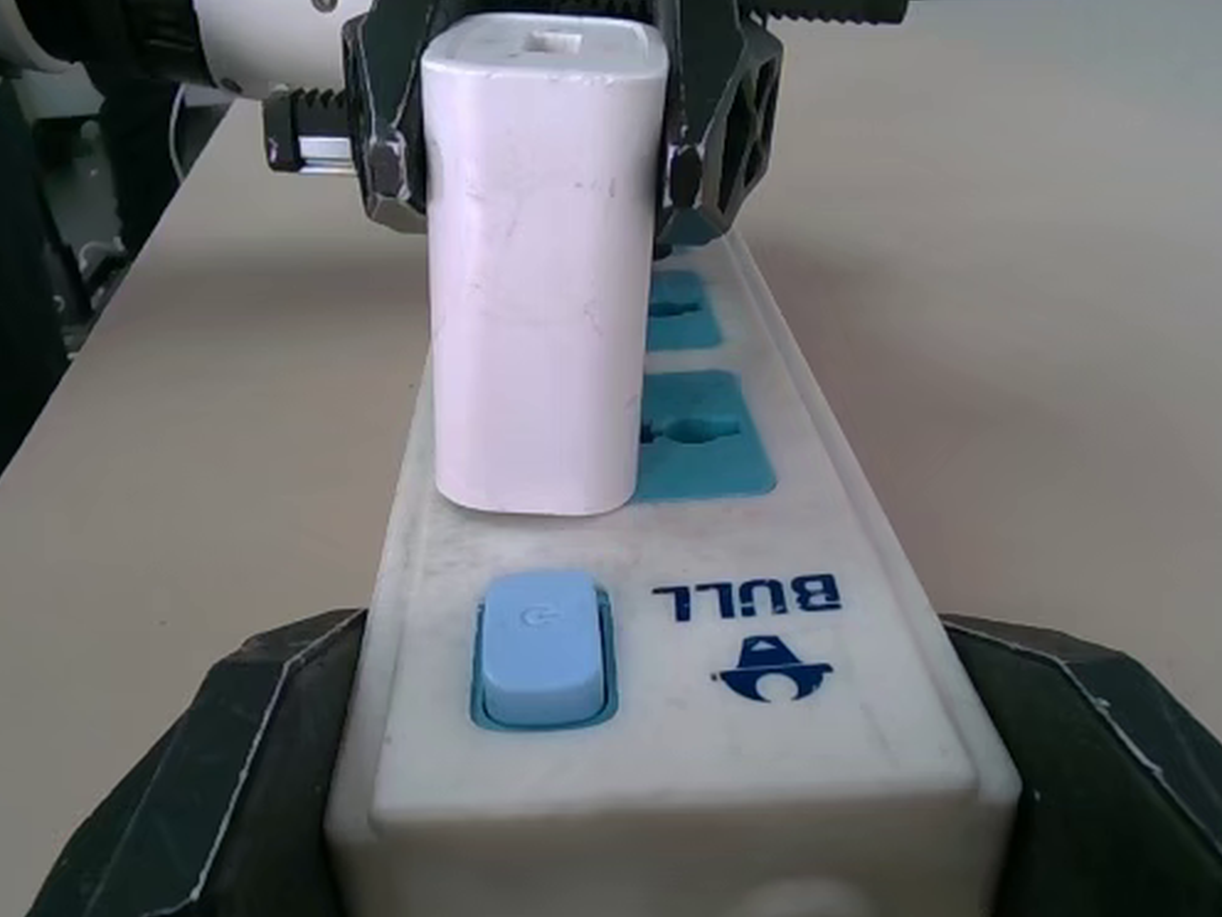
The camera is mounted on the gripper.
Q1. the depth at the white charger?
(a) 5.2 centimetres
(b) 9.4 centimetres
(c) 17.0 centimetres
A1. b

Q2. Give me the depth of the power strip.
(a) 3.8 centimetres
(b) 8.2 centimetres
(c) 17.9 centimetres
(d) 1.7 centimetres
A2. b

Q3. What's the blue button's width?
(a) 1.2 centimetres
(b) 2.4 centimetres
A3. a

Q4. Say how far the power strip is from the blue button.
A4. 1.1 centimetres

